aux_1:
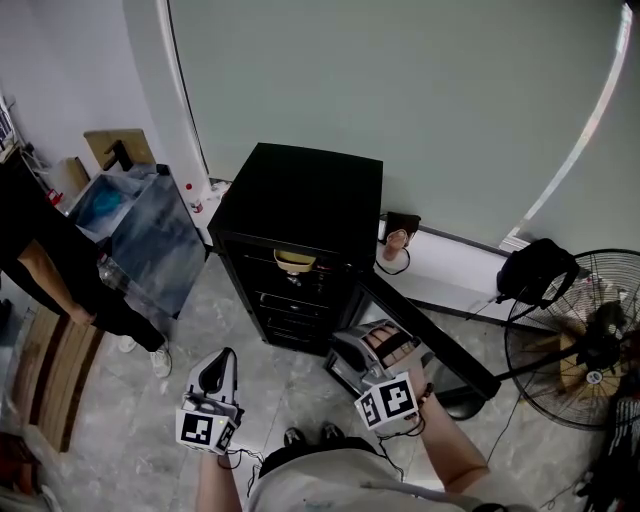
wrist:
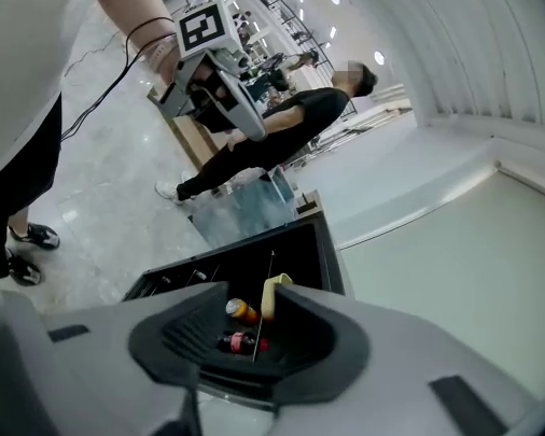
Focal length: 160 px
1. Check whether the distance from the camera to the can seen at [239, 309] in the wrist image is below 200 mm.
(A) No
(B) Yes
(A)
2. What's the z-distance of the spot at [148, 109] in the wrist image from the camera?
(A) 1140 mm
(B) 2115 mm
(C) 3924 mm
(A)
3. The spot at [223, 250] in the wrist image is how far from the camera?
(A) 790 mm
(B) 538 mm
(B)
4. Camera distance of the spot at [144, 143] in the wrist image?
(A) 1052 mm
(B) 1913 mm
(A)
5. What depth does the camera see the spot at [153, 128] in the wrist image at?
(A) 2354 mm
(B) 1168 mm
(B)
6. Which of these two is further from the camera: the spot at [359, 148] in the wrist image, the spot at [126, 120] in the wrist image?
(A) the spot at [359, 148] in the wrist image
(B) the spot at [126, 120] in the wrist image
(A)
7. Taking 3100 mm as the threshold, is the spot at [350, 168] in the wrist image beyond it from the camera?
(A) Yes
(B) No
(B)
